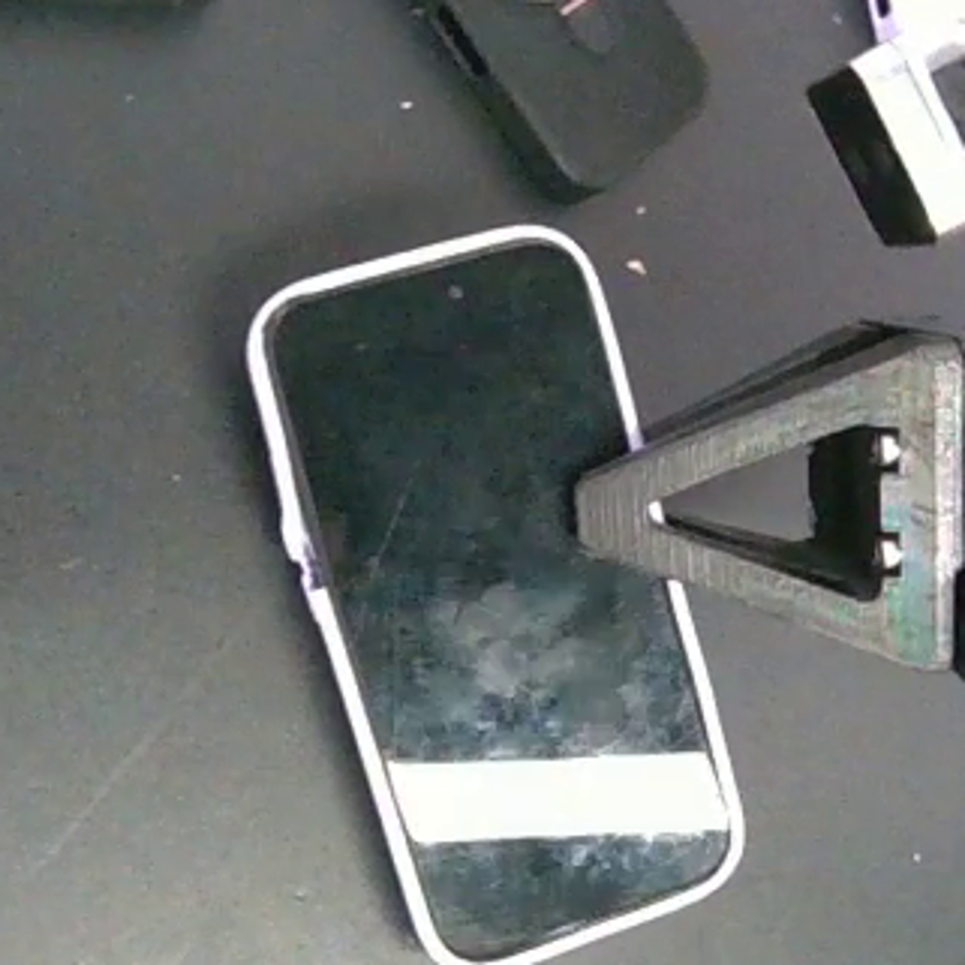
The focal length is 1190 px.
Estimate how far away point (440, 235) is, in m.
0.292
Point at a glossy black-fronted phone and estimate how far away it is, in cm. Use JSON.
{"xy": [473, 563], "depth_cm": 25.4}
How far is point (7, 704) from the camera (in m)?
0.214
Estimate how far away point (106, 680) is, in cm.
22.6
